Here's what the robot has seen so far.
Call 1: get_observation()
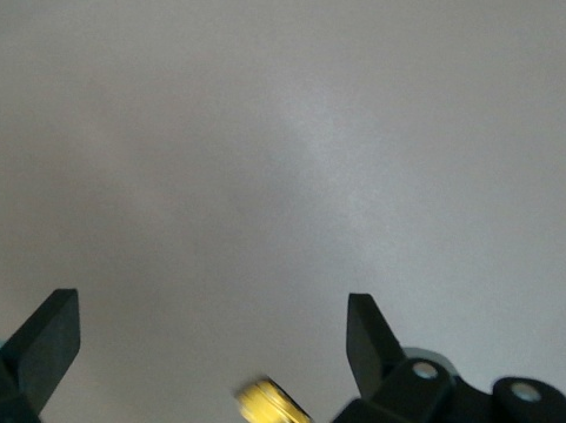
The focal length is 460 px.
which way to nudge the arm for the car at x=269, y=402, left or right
Right.

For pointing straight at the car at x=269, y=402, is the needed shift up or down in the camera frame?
Down.

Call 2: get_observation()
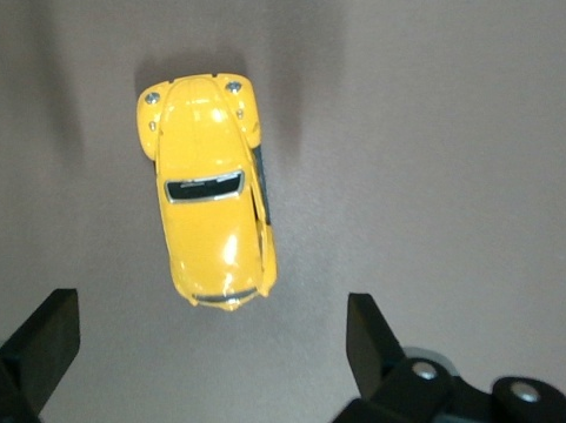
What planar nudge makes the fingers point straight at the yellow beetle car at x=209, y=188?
Left by 0.1 in, then up by 1.8 in.

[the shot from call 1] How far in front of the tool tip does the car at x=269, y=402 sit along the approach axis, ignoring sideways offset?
~12.8 in.

